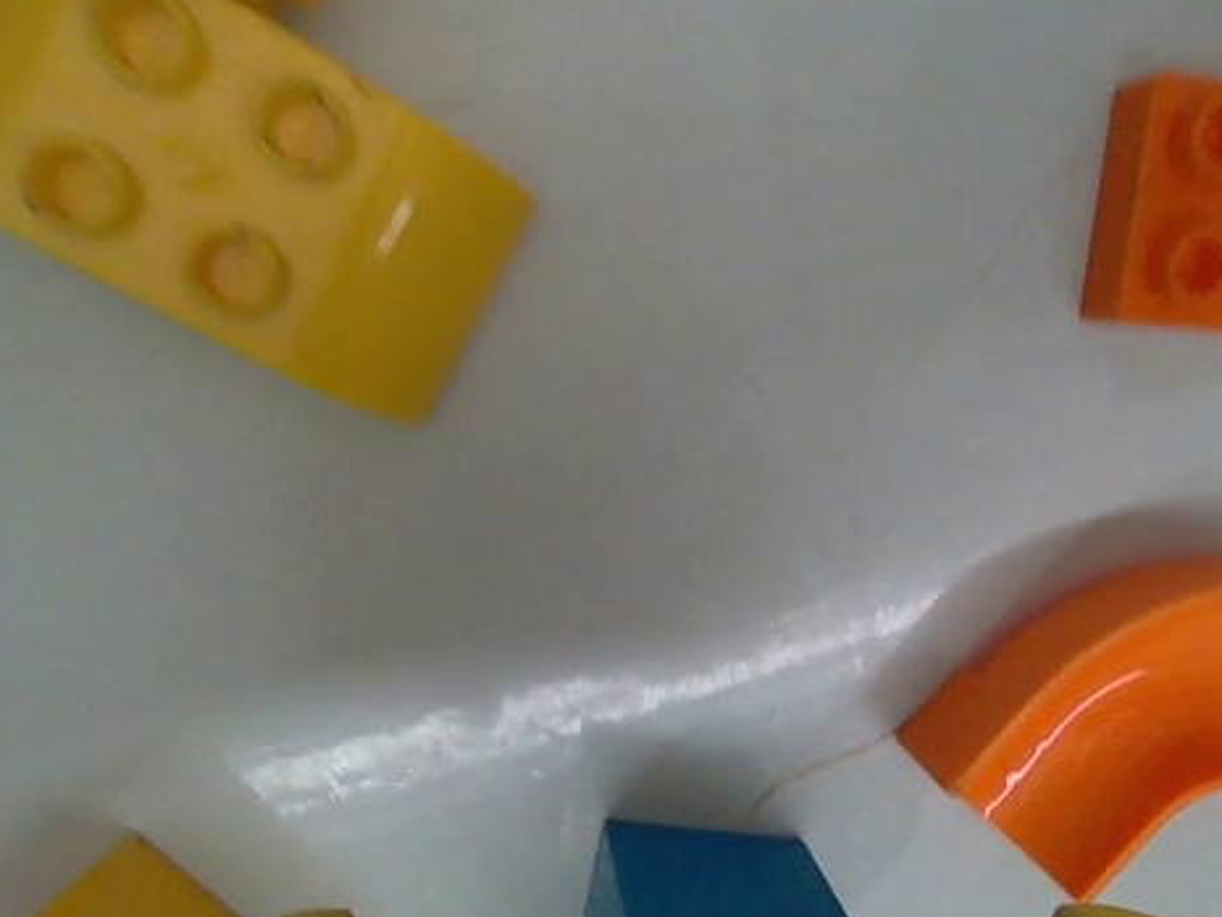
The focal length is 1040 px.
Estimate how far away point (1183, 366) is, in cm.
15.1
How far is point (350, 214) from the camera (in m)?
0.108
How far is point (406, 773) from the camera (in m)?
0.145
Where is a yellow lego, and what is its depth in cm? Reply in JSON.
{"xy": [111, 106], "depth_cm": 10.0}
